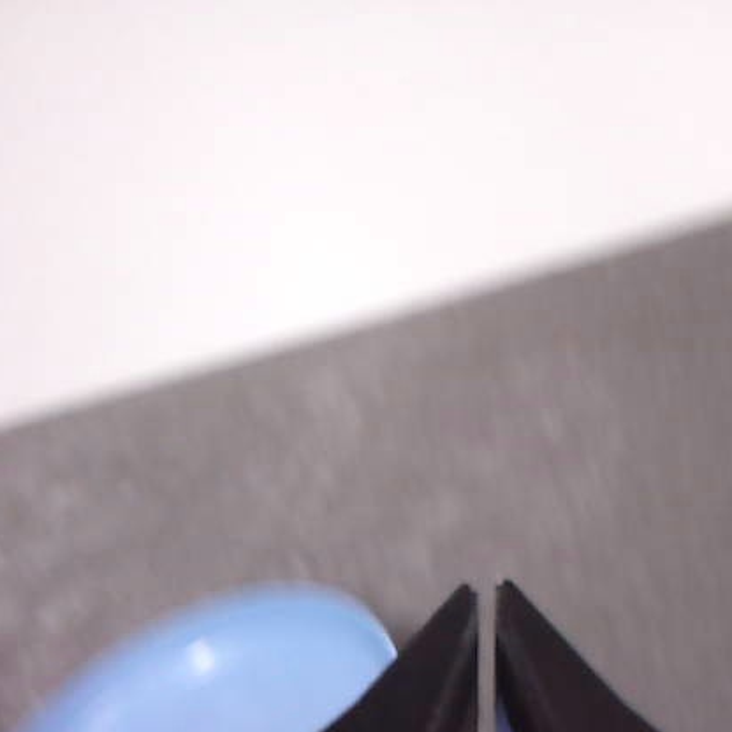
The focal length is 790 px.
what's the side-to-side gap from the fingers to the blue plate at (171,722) Left 14.5cm.
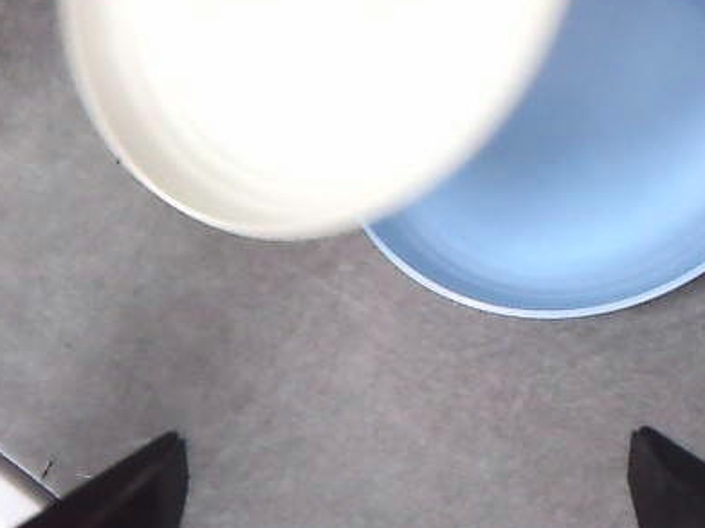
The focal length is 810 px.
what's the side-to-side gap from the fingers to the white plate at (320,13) Left 3.1cm.
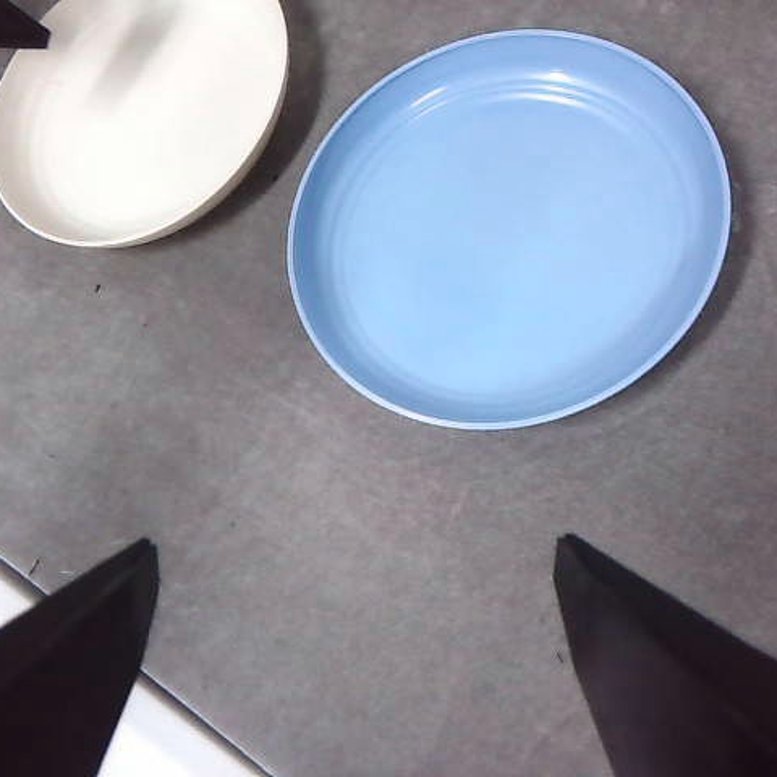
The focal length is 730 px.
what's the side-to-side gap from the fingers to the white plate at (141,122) Left 12.8cm.
